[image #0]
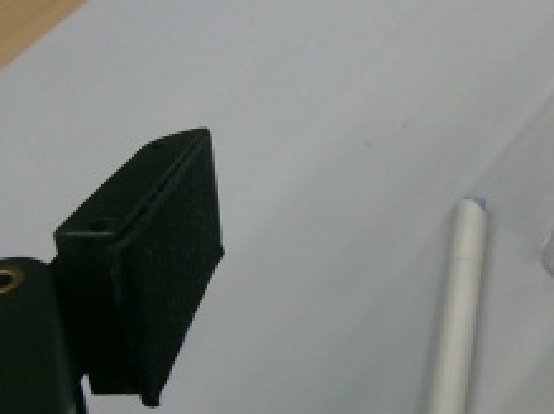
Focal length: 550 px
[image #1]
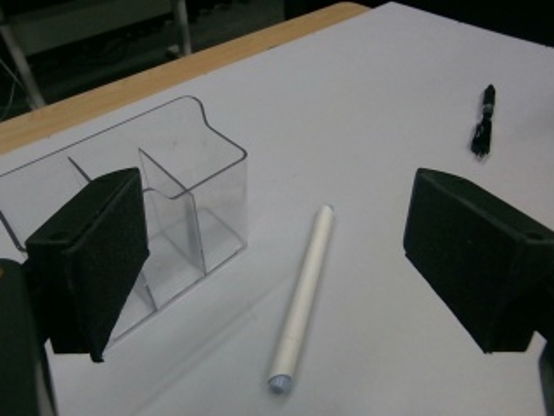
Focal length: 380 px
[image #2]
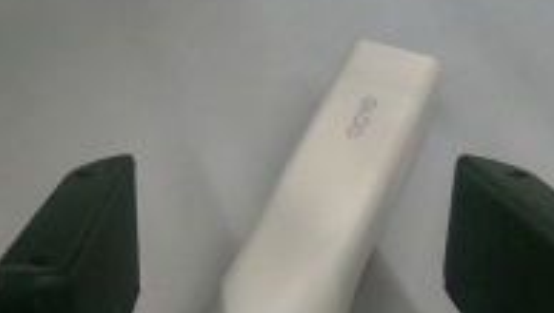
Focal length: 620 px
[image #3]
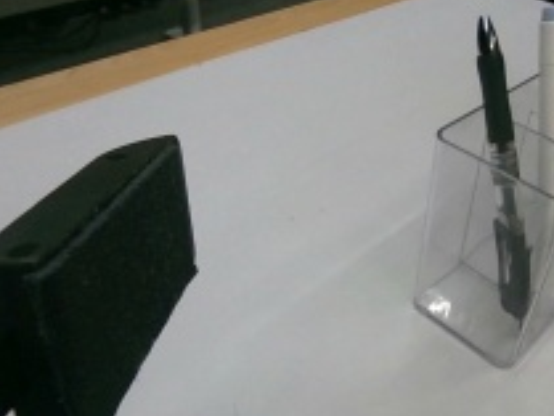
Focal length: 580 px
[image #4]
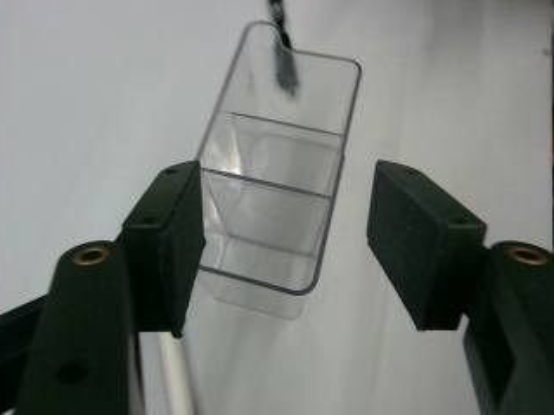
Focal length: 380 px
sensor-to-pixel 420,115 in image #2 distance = 4.9 in
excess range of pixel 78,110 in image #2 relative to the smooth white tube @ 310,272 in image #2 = 2.1 in
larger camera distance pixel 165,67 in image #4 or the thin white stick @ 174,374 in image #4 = pixel 165,67 in image #4
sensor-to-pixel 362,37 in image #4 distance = 12.5 in
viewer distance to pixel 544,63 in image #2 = 6.1 in
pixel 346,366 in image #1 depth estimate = 8.9 in
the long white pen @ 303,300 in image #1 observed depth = 9.7 in
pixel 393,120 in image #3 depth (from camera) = 16.9 in
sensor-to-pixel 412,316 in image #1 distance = 9.9 in
